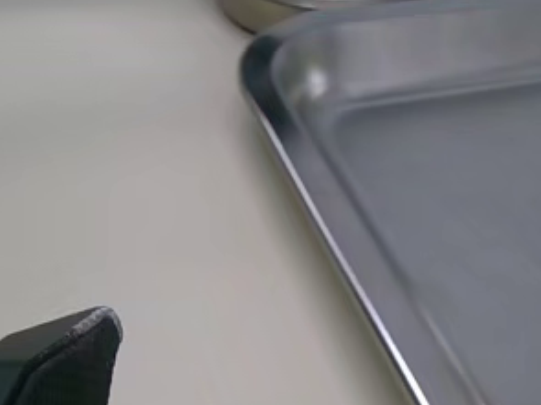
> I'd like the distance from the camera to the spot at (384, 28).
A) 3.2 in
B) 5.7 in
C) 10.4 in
C
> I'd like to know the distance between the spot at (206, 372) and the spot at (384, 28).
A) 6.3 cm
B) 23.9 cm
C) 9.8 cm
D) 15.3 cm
D
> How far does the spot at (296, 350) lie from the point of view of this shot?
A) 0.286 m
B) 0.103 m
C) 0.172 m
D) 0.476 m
C
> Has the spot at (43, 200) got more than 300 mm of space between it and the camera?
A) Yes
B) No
B
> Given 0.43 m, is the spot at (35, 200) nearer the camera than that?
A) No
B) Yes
B
